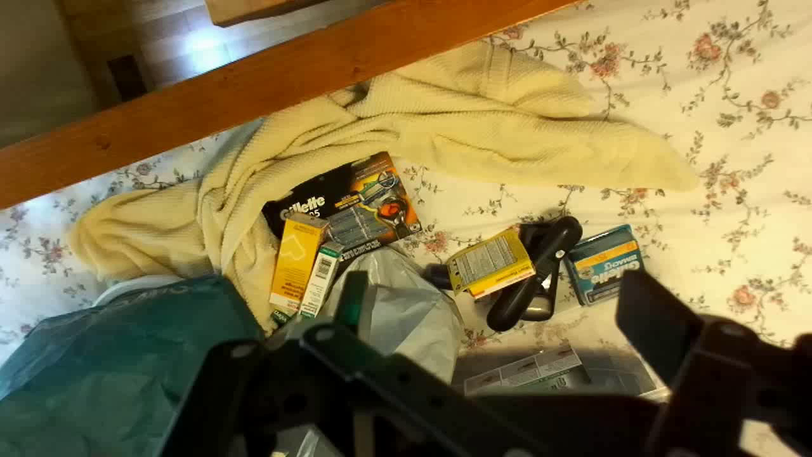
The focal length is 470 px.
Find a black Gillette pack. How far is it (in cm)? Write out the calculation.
Pixel: (353, 195)
Opposite edges: (322, 174), (357, 254)
Span in the image = sqrt((357 - 322)^2 + (254 - 174)^2) = 87 px
Real span ≈ 12.4 cm
Distance = focal length * real span / span in the image = 470 * 12.4 / 87 = 67.0 cm
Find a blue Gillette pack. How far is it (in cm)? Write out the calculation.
Pixel: (604, 254)
Opposite edges: (571, 278), (640, 252)
Span in the image = sqrt((640 - 571)^2 + (278 - 252)^2) = 74 px
Real span ≈ 9.7 cm
Distance = focal length * real span / span in the image = 470 * 9.7 / 74 = 61.6 cm
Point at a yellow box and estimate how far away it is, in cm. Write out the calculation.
Pixel: (306, 227)
Opposite edges: (275, 265), (309, 277)
Span in the image = sqrt((309 - 275)^2 + (277 - 265)^2) = 36 px
Real span ≈ 4.9 cm
Distance = focal length * real span / span in the image = 470 * 4.9 / 36 = 64.0 cm
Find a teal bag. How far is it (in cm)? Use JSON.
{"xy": [97, 375], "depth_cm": 48.8}
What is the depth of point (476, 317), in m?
0.721
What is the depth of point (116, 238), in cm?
68.0
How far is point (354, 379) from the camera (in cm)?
9.4
